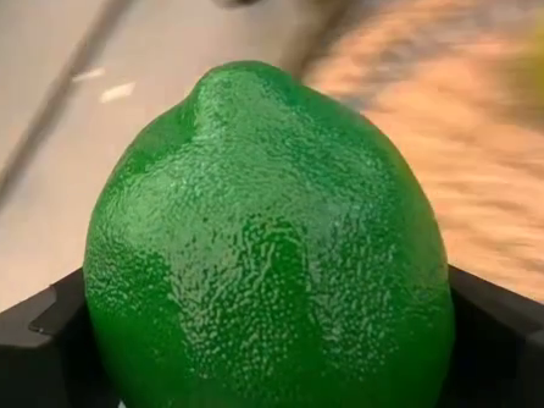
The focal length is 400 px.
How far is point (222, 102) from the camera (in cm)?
7.0
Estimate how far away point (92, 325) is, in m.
0.069
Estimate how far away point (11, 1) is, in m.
1.751
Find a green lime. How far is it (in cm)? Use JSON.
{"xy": [267, 243], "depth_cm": 5.9}
